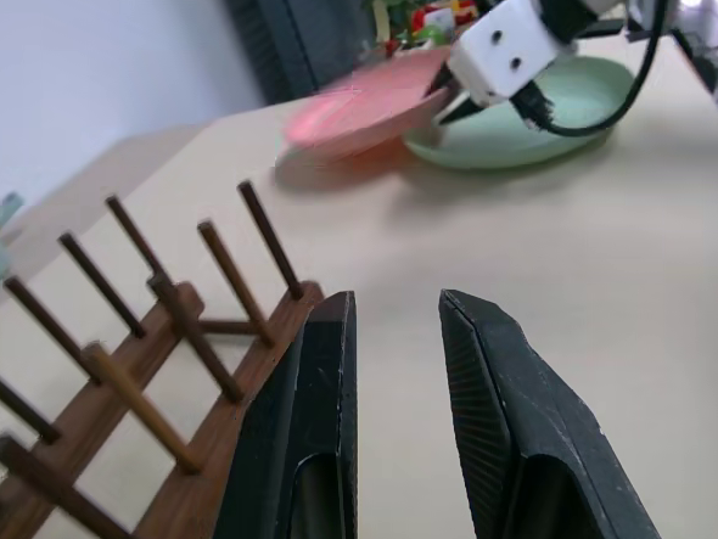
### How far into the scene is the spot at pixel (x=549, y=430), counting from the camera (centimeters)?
The camera is 6.3 cm from the spot at pixel (x=549, y=430).

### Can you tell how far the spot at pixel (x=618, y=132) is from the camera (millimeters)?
The camera is 351 mm from the spot at pixel (x=618, y=132).

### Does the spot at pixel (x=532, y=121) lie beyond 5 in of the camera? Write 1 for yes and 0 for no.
1

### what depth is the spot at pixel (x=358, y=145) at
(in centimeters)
Around 39.6 cm.

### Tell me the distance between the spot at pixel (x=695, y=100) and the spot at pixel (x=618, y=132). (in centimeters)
6.2 cm or so.

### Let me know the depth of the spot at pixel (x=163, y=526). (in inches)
Its depth is about 7.5 in.

